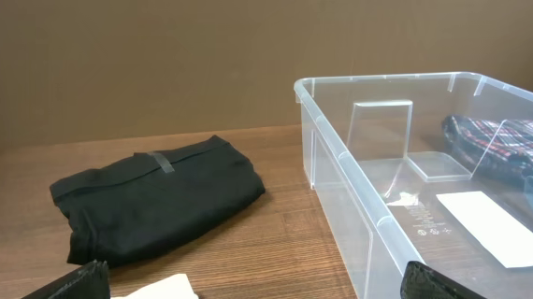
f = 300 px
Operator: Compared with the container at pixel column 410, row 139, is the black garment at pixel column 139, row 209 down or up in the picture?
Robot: down
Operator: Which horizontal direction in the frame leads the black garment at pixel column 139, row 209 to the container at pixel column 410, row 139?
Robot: right
